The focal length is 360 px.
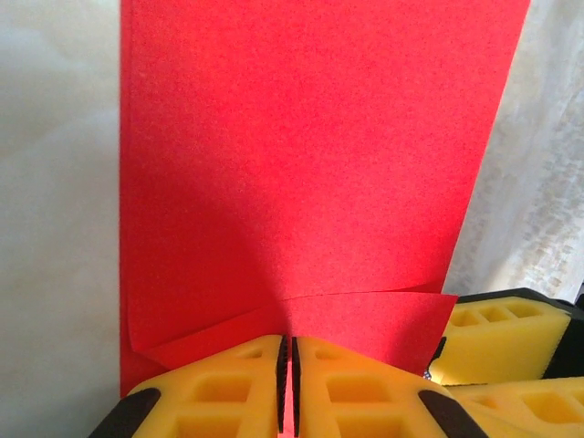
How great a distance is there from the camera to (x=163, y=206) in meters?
0.06

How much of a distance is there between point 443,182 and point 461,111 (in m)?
0.02

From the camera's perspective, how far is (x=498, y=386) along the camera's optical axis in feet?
0.31

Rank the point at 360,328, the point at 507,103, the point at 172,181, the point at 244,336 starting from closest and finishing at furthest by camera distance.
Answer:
the point at 172,181 < the point at 244,336 < the point at 360,328 < the point at 507,103

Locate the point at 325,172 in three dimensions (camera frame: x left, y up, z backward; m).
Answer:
(-0.009, 0.011, -0.082)

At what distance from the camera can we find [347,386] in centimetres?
7.2

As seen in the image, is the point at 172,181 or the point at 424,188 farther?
the point at 424,188

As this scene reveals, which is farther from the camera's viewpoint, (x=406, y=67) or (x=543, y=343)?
(x=543, y=343)

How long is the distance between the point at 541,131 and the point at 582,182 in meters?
0.14

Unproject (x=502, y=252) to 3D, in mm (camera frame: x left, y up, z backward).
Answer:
(-117, -16, -193)

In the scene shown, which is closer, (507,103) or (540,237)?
(507,103)

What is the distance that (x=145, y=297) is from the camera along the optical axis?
6.4 centimetres

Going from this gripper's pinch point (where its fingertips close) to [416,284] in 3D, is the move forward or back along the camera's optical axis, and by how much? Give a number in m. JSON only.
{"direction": "forward", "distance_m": 0.021}

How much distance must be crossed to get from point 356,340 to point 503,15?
10.1 cm

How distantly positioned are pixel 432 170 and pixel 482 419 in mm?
63

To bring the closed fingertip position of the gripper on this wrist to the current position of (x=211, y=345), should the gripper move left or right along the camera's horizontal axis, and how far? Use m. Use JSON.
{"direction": "left", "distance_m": 0.017}

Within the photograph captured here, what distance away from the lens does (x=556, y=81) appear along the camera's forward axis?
0.533 feet

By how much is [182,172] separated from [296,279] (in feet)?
0.13

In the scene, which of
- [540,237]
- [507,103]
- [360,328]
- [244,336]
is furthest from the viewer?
[540,237]

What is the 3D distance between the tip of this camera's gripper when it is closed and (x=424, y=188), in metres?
0.06

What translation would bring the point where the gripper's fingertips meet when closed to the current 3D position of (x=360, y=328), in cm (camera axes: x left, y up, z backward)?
(-2.2, 0.2, -1.5)

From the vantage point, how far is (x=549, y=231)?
0.25m

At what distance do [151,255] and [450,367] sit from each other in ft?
0.37

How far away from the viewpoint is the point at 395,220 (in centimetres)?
10.1

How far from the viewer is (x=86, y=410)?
6.4 centimetres

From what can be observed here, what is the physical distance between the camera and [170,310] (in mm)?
69

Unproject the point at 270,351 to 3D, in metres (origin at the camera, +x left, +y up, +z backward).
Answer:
(0.003, -0.029, -0.080)
